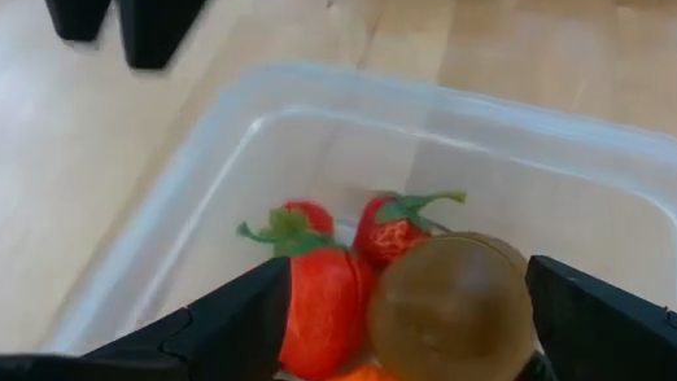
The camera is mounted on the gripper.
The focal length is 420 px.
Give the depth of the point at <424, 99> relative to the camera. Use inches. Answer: around 5.7 inches
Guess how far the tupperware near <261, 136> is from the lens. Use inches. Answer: around 6.4 inches
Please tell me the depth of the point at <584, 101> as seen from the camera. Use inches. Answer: around 8.7 inches
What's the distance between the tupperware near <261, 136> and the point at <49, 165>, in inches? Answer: around 6.3 inches
